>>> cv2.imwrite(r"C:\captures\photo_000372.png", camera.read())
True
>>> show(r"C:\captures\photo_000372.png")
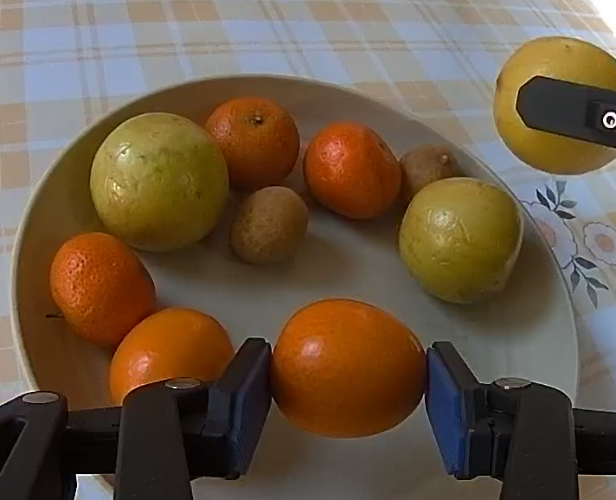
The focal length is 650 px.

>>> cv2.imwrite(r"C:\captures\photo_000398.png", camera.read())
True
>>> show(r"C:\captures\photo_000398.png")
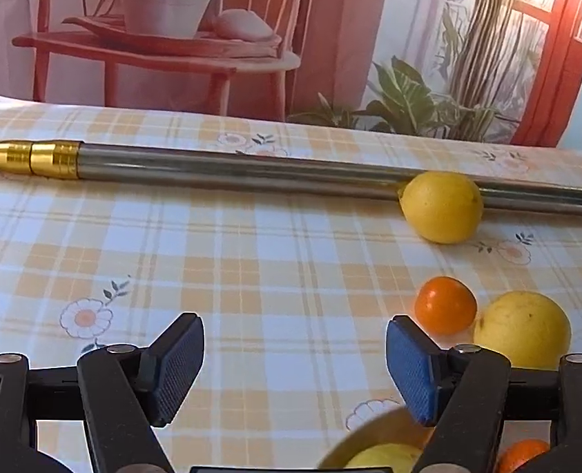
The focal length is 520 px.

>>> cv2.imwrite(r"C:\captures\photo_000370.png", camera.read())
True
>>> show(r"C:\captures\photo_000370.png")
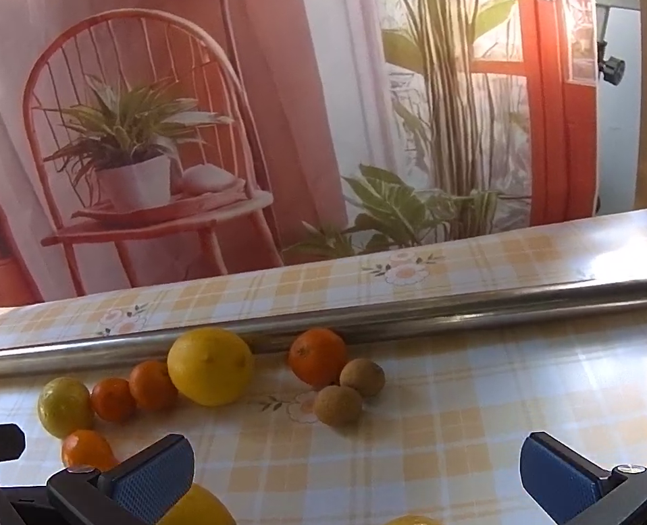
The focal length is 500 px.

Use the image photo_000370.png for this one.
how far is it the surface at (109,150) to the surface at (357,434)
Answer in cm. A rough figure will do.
In the real scene, the surface at (109,150) and the surface at (357,434) are separated by 67 cm, point to point.
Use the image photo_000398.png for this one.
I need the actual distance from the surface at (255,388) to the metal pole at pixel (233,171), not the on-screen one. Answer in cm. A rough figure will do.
The estimated distance from the metal pole at pixel (233,171) to the surface at (255,388) is 18 cm.
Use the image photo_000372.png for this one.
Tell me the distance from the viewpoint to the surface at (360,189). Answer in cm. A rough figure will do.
Along the camera's viewing axis, the surface at (360,189) is 24 cm out.
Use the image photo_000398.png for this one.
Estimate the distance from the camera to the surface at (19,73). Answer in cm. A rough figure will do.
The z-distance from the camera to the surface at (19,73) is 75 cm.
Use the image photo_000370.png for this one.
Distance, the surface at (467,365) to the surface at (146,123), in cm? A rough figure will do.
From the surface at (467,365) to the surface at (146,123) it is 62 cm.
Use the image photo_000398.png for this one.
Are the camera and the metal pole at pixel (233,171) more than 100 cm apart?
no
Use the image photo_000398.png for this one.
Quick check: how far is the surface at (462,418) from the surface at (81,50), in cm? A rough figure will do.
Measured in 3D, the distance from the surface at (462,418) to the surface at (81,50) is 82 cm.
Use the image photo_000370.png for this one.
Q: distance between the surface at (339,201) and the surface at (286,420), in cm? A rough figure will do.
As the crow flies, the surface at (339,201) to the surface at (286,420) is 50 cm.
